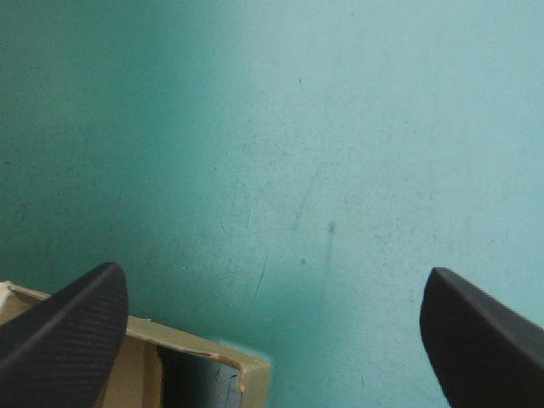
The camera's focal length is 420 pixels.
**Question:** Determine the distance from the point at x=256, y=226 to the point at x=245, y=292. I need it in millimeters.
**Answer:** Roughly 57 mm

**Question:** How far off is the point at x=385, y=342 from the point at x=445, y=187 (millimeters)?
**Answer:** Roughly 140 mm

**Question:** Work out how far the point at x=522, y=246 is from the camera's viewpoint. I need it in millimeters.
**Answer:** Roughly 348 mm

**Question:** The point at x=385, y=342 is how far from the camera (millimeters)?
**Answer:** Roughly 337 mm

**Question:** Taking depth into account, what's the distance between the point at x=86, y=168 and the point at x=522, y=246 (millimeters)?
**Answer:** Roughly 385 mm

